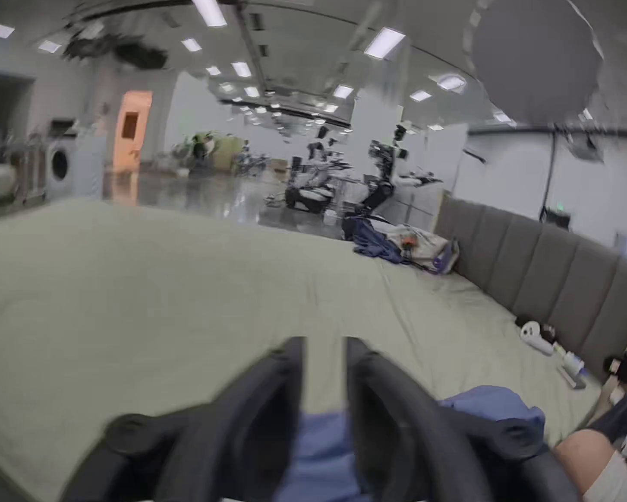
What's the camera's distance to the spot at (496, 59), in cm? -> 81.8 cm.
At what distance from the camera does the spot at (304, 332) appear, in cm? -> 48.1 cm.
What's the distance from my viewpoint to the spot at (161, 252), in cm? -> 65.2 cm.
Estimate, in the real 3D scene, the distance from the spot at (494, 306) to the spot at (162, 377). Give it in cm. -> 106.9 cm.
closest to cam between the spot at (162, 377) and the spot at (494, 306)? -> The spot at (162, 377).
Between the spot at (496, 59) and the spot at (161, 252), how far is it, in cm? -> 183.2 cm.
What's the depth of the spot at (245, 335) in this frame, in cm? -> 42.5 cm.
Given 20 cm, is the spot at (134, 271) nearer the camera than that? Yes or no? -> No.
